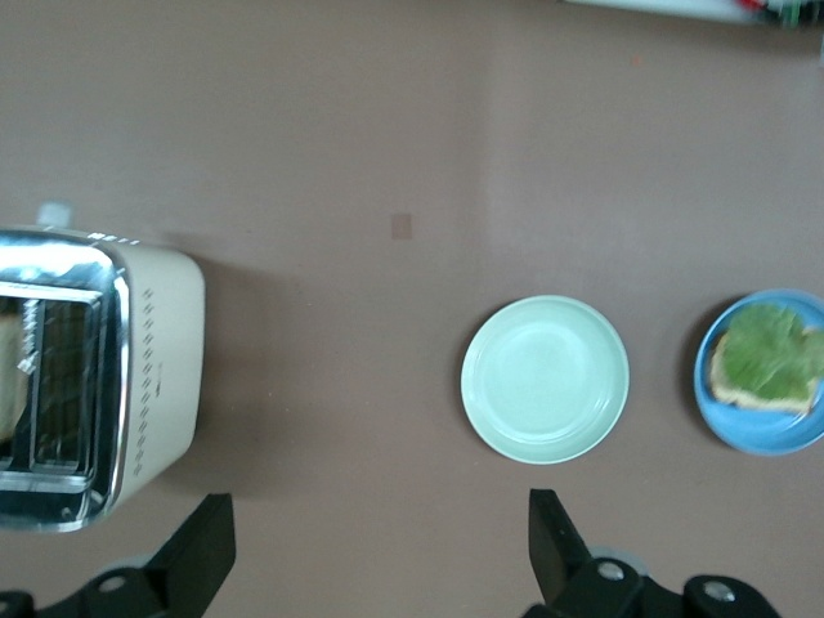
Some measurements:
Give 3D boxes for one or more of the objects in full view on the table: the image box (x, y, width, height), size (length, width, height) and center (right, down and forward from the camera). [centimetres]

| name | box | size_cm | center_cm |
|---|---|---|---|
| light green plate | [461, 296, 169, 168] | [19.5, 19.2, 1.7] | [15.7, 8.4, 59.2] |

